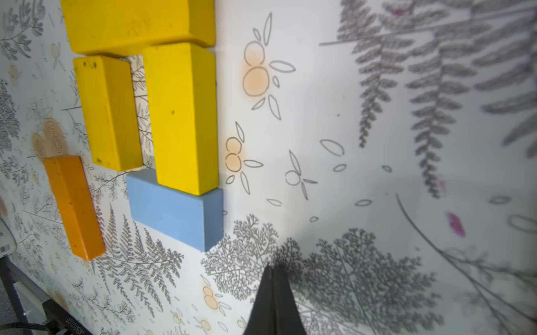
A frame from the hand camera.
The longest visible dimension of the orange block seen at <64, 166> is 8.8 cm.
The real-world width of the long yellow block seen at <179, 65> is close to 3.2 cm.
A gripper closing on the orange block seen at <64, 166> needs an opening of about 2.8 cm.
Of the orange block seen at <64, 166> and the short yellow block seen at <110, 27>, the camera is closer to the short yellow block.
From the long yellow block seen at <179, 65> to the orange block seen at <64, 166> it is 15.5 cm.
